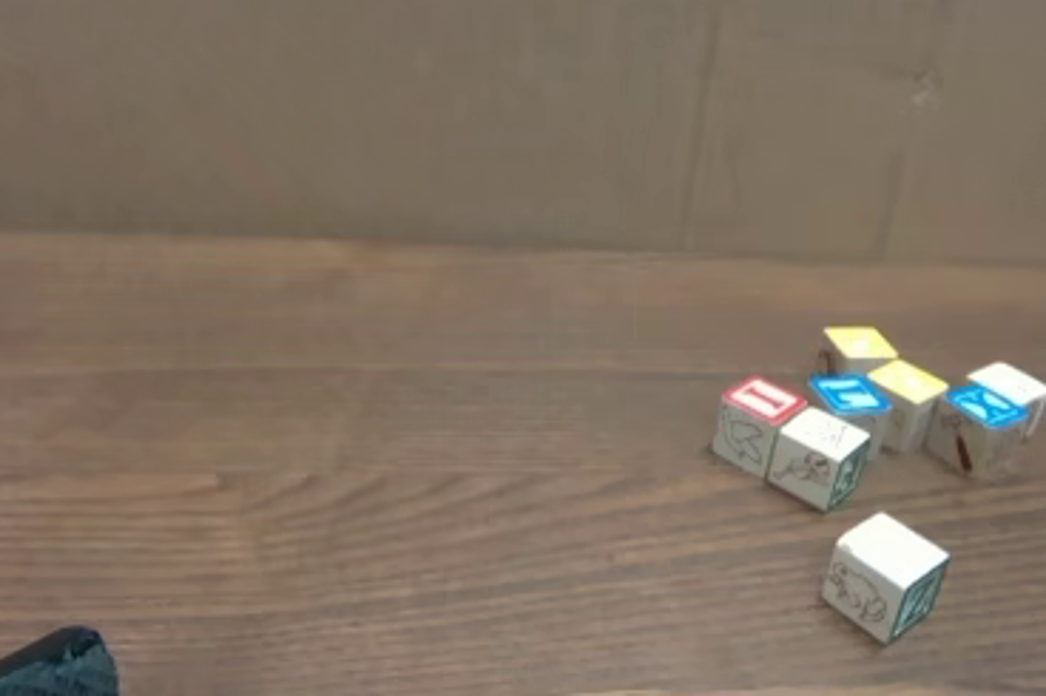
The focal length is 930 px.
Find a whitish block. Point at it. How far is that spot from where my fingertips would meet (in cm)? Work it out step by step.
Where the fingertips would meet: at (573, 681), depth: about 9.5 cm
Whitish block: at (885, 575), depth: about 32.7 cm
Forward = object depth - fingertip depth = 32.7 - 9.5 = 23.2 cm
Right of the fingertips: about 10.8 cm
Down from the fingertips: about 4.5 cm
Distance = sqrt(forward^2 + right^2 + down^2) = sqrt(23.2^2 + 10.8^2 + 4.5^2) = 26.0 cm
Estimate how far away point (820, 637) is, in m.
0.335
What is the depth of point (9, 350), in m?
0.454
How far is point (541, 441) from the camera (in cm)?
42.7
